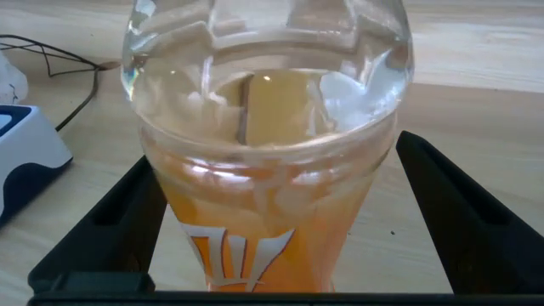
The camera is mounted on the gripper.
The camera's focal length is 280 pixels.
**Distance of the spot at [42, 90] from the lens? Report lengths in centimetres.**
Depth: 46.5 centimetres.

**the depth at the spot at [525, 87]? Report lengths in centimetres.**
Roughly 39.2 centimetres from the viewpoint.

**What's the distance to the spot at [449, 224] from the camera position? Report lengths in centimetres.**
The camera is 8.8 centimetres from the spot at [449, 224].

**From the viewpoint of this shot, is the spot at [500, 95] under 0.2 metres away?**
no

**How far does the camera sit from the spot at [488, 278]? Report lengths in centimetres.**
Around 7.2 centimetres.

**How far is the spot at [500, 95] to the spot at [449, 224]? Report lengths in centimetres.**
Approximately 41.3 centimetres.

